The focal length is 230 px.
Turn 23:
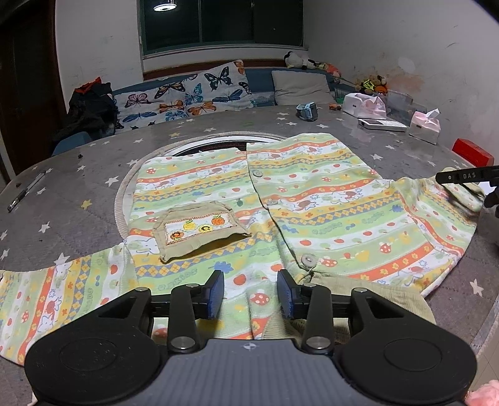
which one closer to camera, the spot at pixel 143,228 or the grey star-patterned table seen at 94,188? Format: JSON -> {"answer": "spot at pixel 143,228"}
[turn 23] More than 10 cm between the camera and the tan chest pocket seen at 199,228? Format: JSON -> {"answer": true}
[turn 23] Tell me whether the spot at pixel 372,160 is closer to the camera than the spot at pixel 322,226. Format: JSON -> {"answer": false}
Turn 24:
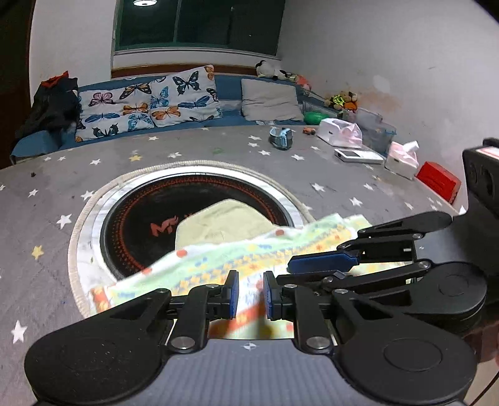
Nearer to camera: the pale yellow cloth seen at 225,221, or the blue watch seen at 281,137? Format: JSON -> {"answer": "pale yellow cloth"}
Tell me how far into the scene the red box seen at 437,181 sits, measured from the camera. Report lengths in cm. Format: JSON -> {"answer_cm": 111.7}
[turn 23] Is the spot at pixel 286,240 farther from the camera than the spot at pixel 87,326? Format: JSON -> {"answer": true}
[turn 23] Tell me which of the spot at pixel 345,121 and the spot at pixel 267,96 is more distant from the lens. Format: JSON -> {"answer": "spot at pixel 267,96"}
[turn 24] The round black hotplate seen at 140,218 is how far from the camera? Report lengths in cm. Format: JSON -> {"answer_cm": 26.9}
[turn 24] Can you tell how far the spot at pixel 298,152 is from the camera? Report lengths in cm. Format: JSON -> {"answer_cm": 50.2}
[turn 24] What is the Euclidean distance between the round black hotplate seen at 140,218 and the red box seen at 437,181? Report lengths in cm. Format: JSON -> {"answer_cm": 160.3}
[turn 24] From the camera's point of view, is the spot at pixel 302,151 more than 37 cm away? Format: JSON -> {"answer": true}
